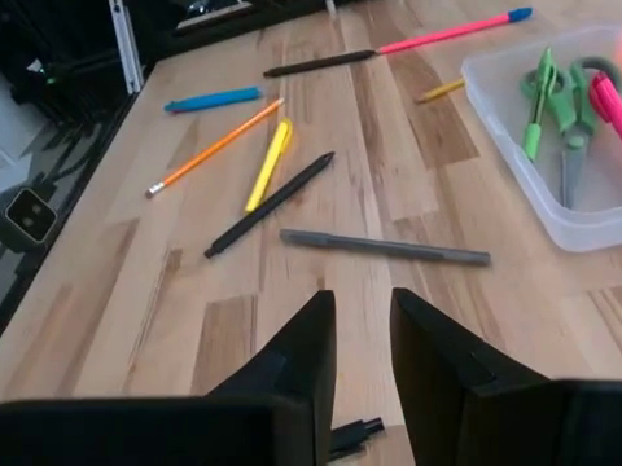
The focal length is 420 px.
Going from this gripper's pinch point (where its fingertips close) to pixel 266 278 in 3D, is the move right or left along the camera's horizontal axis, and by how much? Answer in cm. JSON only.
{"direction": "left", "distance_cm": 4.5}

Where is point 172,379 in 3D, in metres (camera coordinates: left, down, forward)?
(0.087, 0.093, 0.266)

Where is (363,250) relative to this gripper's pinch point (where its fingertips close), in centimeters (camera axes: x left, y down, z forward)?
(-2.5, -0.7, 18.8)

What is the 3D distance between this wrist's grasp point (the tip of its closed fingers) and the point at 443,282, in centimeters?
16.6

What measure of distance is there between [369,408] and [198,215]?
0.768 feet

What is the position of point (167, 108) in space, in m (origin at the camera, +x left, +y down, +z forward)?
(0.186, -0.163, 0.548)

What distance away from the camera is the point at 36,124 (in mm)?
3227

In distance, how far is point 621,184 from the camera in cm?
26.8

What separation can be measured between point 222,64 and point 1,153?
301.3 cm

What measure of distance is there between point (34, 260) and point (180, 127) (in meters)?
0.220

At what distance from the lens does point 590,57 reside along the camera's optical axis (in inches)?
13.94

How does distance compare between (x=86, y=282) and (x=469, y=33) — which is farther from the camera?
(x=469, y=33)

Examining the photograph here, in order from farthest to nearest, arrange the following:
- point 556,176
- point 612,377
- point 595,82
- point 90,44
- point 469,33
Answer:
1. point 90,44
2. point 469,33
3. point 595,82
4. point 556,176
5. point 612,377

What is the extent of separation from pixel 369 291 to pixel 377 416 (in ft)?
0.259

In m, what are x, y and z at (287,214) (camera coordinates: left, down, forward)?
(0.020, -0.015, 0.347)

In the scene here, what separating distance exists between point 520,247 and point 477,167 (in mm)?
85

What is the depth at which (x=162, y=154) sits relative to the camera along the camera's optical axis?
0.480 m

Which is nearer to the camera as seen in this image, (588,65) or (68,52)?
(588,65)

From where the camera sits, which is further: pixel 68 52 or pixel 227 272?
pixel 68 52

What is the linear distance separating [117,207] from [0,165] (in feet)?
10.555

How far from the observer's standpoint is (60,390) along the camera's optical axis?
0.286 meters

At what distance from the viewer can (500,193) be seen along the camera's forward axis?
0.296 meters

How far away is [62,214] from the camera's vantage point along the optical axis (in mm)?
433

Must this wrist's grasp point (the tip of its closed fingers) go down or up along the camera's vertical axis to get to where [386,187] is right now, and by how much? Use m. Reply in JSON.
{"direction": "up", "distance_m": 0.056}

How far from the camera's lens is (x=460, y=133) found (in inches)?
13.97

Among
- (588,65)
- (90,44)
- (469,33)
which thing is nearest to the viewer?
(588,65)

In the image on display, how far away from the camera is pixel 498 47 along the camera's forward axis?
43.8 cm
